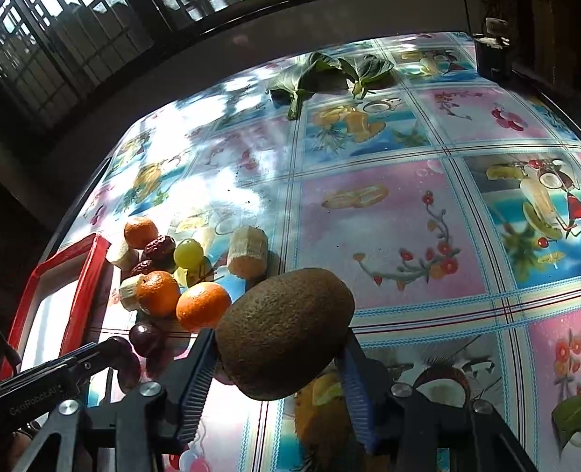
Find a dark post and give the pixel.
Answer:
(493, 44)

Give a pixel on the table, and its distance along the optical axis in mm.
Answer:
(441, 245), 169 mm

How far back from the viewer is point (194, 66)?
3.768 feet

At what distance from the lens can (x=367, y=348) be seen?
0.145m

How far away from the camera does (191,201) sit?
29.5cm

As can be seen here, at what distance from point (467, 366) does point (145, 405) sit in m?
0.146

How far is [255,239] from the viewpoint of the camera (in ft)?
0.642

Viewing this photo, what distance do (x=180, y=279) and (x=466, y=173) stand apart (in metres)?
0.253

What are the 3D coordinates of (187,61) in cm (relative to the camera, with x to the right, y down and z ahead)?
(-46.9, -84.8, 112.8)

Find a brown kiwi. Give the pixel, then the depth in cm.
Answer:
[285,332], 9.5 cm

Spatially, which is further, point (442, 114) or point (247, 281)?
point (442, 114)

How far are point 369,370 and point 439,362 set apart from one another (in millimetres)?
73

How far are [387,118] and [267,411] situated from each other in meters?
0.288

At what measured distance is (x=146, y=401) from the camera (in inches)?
2.41

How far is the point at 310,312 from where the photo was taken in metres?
0.099

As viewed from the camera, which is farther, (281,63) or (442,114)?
(281,63)

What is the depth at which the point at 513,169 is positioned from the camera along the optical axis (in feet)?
0.601

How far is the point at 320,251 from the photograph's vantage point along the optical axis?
7.81 inches

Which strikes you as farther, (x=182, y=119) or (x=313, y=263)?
(x=182, y=119)

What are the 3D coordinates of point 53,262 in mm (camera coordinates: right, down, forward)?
(-346, 29, 313)
